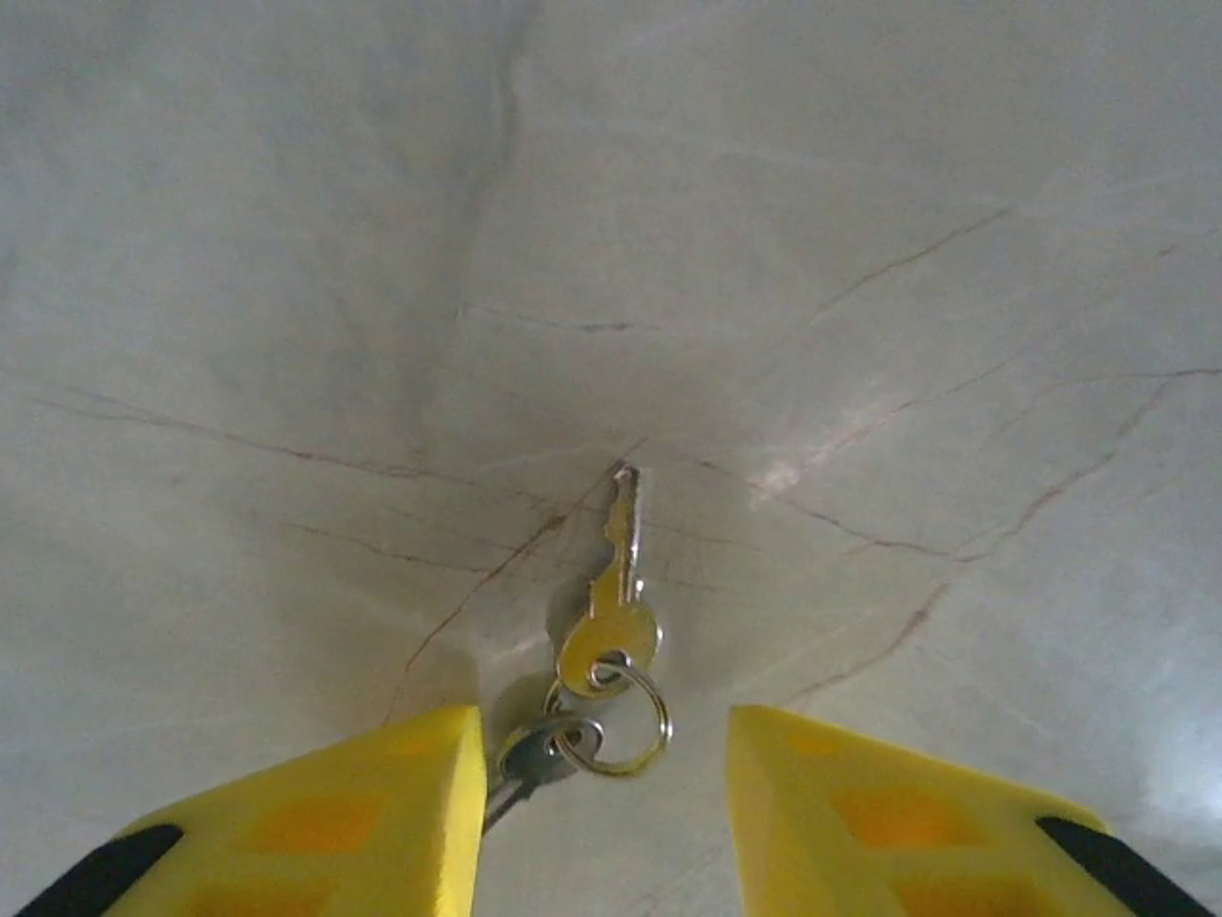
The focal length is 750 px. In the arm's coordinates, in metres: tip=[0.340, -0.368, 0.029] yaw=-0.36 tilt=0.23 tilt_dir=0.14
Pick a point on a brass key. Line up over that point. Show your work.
Brass key: pixel (619, 587)
Where the gripper would land: (596, 712)
Offset right in the image ≈ 0.002 m
Offset up in the image ≈ 0.020 m
Image right, in the arm's axes = (cos(yaw), sin(yaw)) = (cos(-0.36), sin(-0.36)) = (0.936, -0.352)
Image up, in the arm's axes = (-sin(yaw), cos(yaw)) = (0.352, 0.936)
Move = offset right * image right + offset up * image up = 0.002 * (0.936, -0.352) + 0.020 * (0.352, 0.936) = (0.009, 0.018) m
New position = tip + move = (0.340, -0.368) + (0.009, 0.018) = (0.349, -0.350) m
Distance to move = sqrt(0.009^2 + 0.018^2) = 0.02012 m
Lined up to begin with (within 0.02 m)? 0.02012 >= 0.02, so no
